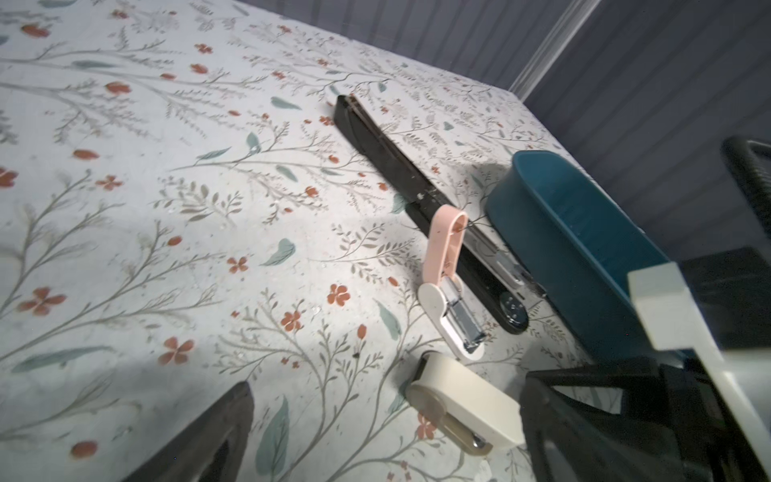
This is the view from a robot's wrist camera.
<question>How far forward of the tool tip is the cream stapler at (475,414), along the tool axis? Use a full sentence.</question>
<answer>The cream stapler at (475,414) lies ahead of the gripper tips, along the gripper axis, by 31 millimetres.</answer>
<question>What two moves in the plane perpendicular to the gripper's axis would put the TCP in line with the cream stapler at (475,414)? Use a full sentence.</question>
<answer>The in-plane displacement from the gripper axis to the cream stapler at (475,414) amounts to 50 millimetres to the right and 58 millimetres down.</answer>
